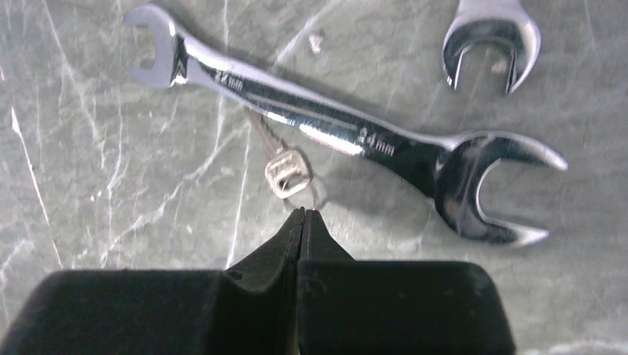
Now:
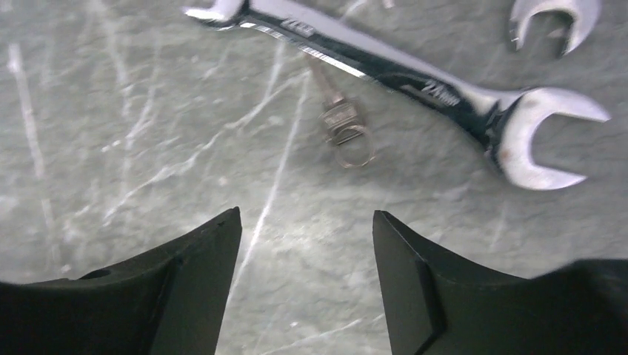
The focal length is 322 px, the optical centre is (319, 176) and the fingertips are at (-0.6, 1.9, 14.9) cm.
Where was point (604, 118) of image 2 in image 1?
[562, 165]
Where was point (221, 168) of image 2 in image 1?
[186, 217]
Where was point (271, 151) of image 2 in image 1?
[227, 201]
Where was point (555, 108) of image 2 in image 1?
[504, 155]
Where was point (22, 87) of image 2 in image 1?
[23, 146]
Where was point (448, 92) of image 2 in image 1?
[383, 140]
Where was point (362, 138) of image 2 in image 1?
[308, 188]
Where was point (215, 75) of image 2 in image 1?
[169, 128]
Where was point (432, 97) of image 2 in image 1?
[368, 147]
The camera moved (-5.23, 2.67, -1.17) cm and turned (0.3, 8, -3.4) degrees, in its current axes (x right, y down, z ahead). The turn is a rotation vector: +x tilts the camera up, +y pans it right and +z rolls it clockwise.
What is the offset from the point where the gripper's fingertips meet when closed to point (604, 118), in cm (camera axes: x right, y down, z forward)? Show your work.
Match in image 1: (562, 165)
Lens distortion: small
Without the rotation = (562, 165) rotated by (-0.3, -8, 3.4) degrees = (498, 179)
Disparity in x = 498 - 604 = -106 px
Pixels from centre = 498 - 319 = 179 px
Depth = (focal length * move right - pixels from centre * move ahead) / disparity = (322 * (-5.23) - 179 * (-1.17)) / (-106) = (-1684.06 - (-209.43)) / (-106) = -1474.63 / (-106) = 13.9 cm
Right of the camera ~ 12.5 cm
Down from the camera ~ -2.5 cm
Offset = (right, down, depth) - fingertips = (12.5, -2.5, 13.9) - (-0.6, 1.9, 14.9) = (13.1, -4.4, -1.0) cm
If I closed now, would that point be between the fingertips? no
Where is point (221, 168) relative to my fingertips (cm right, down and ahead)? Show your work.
Match in image 1: (186, 217)
Lens distortion: small
Without the rotation = (186, 217) rotated by (-0.3, -8, 3.4) degrees = (127, 212)
Disparity in x = 127 - 221 = -94 px
Pixels from centre = 127 - 319 = -192 px
Depth = (focal length * move right - pixels from centre * move ahead) / disparity = (322 * (-5.23) - (-192) * (-1.17)) / (-94) = (-1684.06 - 224.64) / (-94) = -1908.7 / (-94) = 20.3 cm
Right of the camera = (x - centre x) * depth / focal length = (221 - 319) * 20.3 / 322 = -6.2 cm
Down from the camera = (y - centre y) * depth / focal length = (168 - 176) * 20.3 / 322 = -0.5 cm
Offset = (right, down, depth) - fingertips = (-6.2, -0.5, 20.3) - (-0.6, 1.9, 14.9) = (-5.6, -2.4, 5.4) cm
If I closed now, would that point be between the fingertips? no
